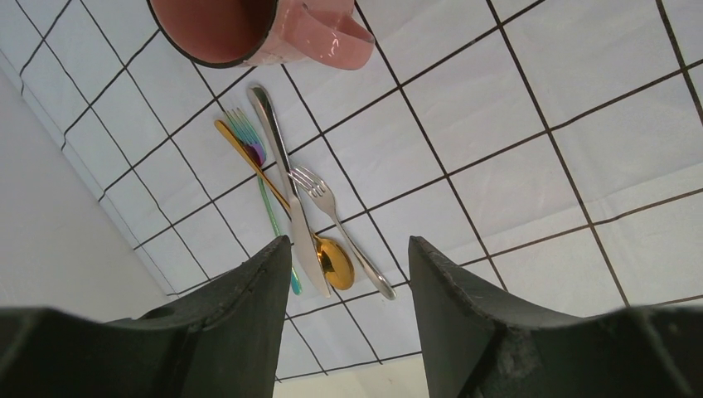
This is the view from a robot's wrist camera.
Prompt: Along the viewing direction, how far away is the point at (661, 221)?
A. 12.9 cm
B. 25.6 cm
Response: B

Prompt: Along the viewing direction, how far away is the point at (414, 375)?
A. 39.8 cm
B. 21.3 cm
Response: A

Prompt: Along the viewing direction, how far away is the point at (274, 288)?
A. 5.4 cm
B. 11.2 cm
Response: B

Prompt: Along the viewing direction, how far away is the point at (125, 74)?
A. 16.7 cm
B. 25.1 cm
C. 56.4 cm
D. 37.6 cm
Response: D

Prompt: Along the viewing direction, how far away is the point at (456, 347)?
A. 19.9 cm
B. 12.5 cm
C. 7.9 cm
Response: C

